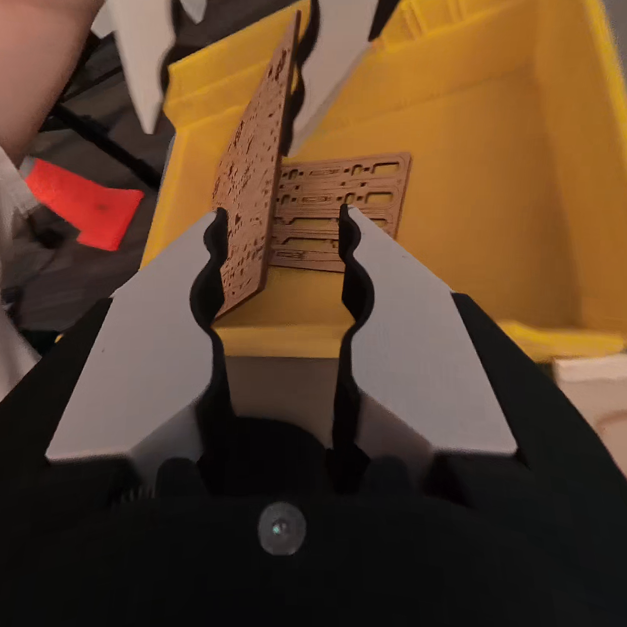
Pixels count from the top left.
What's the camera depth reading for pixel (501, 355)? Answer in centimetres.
Depth: 8.3 centimetres.
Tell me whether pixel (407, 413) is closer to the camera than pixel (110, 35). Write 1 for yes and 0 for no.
1
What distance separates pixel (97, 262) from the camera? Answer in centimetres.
About 172.3 centimetres.
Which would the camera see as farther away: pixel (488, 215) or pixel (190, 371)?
Pixel (488, 215), by depth.
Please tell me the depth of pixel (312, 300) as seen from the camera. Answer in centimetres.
About 27.7 centimetres.
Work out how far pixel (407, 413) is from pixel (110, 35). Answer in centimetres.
Estimated: 295.2 centimetres.
